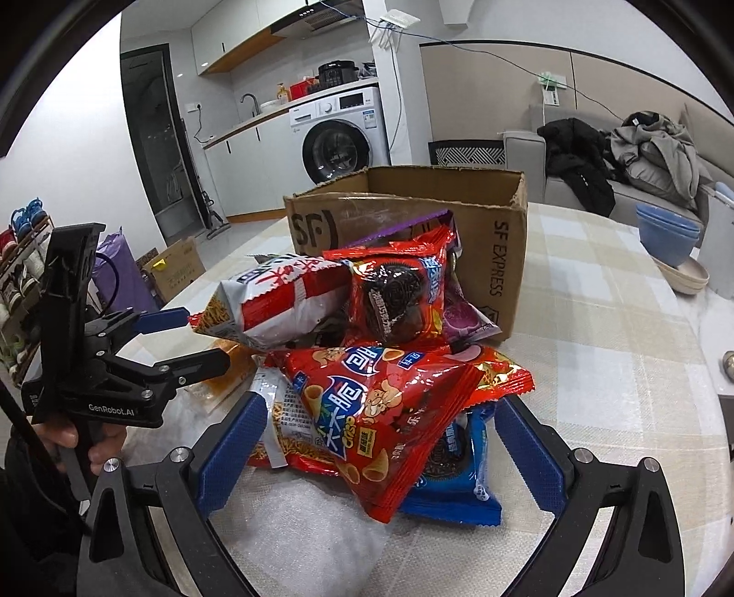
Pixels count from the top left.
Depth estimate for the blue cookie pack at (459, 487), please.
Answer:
About 121 millimetres.
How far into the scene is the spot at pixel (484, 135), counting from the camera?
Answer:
1922 millimetres.
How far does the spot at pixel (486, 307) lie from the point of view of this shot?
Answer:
I'd say 197 millimetres.
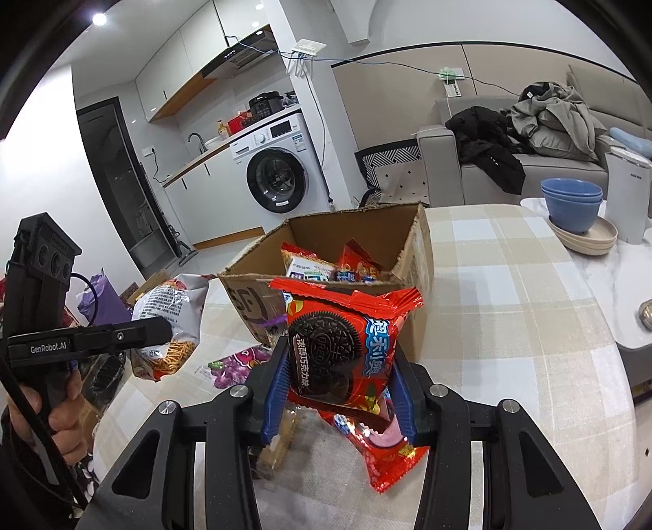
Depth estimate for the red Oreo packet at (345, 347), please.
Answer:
About 96 millimetres.
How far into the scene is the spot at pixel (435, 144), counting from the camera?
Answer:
1169 millimetres.
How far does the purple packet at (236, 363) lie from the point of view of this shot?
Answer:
I'd say 243 millimetres.
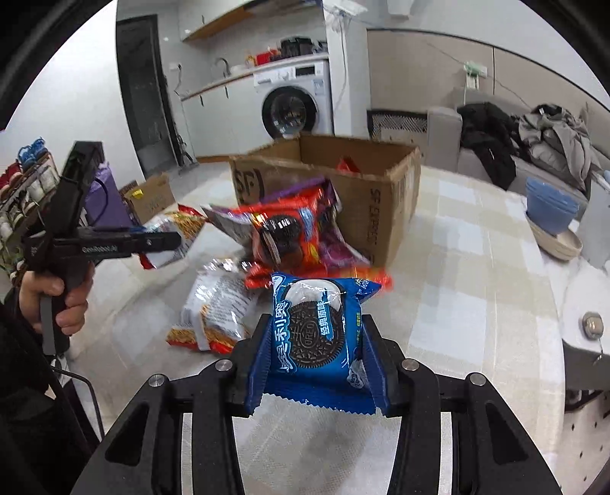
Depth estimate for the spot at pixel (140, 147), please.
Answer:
About 2706 millimetres.
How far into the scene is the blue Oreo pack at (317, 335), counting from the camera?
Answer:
105 millimetres.
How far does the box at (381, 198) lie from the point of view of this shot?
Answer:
I'd say 185 millimetres.
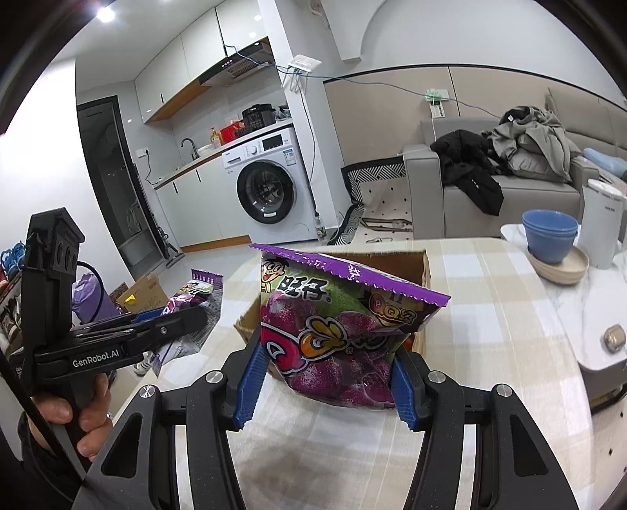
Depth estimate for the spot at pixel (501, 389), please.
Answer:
About 61 millimetres.
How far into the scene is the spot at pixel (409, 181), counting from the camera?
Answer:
1329 millimetres.
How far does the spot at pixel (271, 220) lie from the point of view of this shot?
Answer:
I'd say 1969 millimetres.
